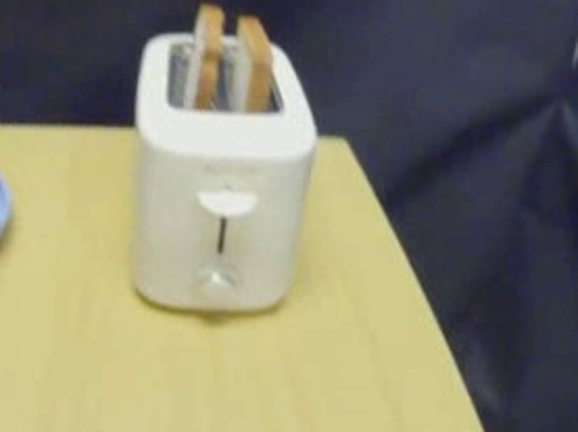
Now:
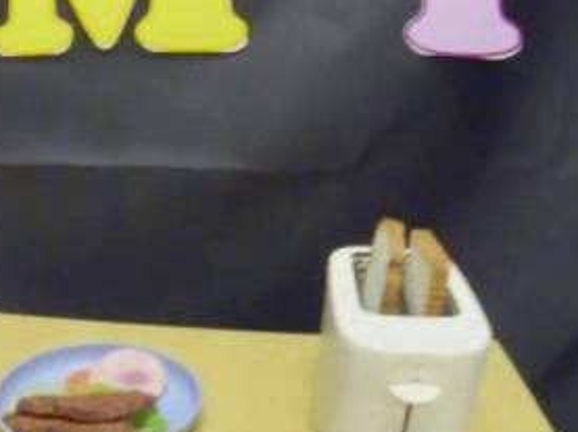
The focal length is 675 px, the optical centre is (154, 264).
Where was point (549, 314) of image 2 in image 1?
[405, 117]
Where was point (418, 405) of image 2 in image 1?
[232, 217]
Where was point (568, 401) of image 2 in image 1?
[423, 213]
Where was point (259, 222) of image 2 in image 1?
[84, 14]
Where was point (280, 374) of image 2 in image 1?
[98, 175]
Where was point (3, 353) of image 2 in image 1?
out of view
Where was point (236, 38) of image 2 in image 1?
out of view
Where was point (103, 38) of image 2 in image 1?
out of view
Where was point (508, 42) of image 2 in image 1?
out of view
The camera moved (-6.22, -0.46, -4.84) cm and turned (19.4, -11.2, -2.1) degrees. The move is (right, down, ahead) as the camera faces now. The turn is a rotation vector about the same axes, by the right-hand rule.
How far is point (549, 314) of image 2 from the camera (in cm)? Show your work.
In image 1: (405, 117)
Lens distortion: too large to triangulate
Depth: about 87.6 cm
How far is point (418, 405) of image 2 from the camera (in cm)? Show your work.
In image 1: (232, 217)
Lens distortion: too large to triangulate
Depth: about 48.1 cm
